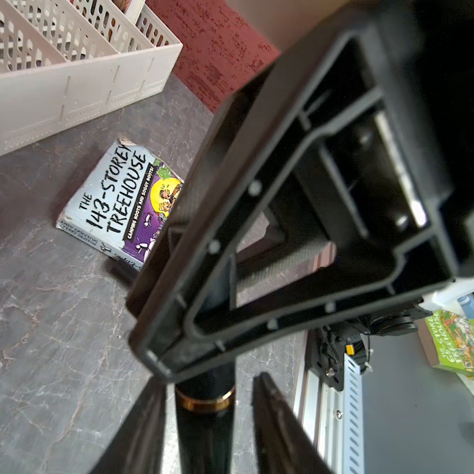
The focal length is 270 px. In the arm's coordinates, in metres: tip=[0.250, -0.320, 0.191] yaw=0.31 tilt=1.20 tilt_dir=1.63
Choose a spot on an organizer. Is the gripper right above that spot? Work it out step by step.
Organizer: at (72, 45)
Spot straight below the gripper: (91, 424)
Error right in the image: about -0.137 m
Error up in the image: about 0.377 m
Image right, in the arm's axes = (cos(yaw), sin(yaw)) = (cos(0.31), sin(0.31)) = (0.952, 0.305)
Image up, in the arm's axes = (-sin(yaw), cos(yaw)) = (-0.305, 0.952)
Move = error right * image right + error up * image up = -0.137 * (0.952, 0.305) + 0.377 * (-0.305, 0.952) = (-0.245, 0.317) m
Target = tip + move = (0.250, -0.320) + (-0.245, 0.317) = (0.005, -0.003) m
Distance to move = sqrt((-0.245)^2 + 0.317^2) = 0.401 m
Lined up (within 0.02 m)? 0.401 >= 0.02, so no
